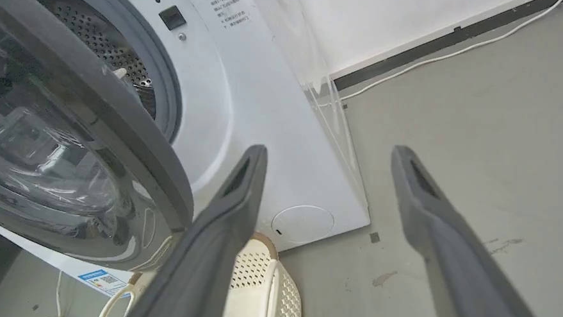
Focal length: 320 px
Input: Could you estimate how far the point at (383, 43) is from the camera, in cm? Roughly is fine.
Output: 89 centimeters
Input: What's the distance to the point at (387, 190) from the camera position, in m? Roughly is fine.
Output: 0.66 meters
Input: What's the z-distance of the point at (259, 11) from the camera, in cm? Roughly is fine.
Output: 33 centimeters
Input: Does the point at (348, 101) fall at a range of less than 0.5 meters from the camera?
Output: no
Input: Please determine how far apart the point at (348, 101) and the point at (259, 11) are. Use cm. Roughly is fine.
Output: 65 centimeters
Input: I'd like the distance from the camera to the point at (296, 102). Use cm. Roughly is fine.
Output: 41 centimeters
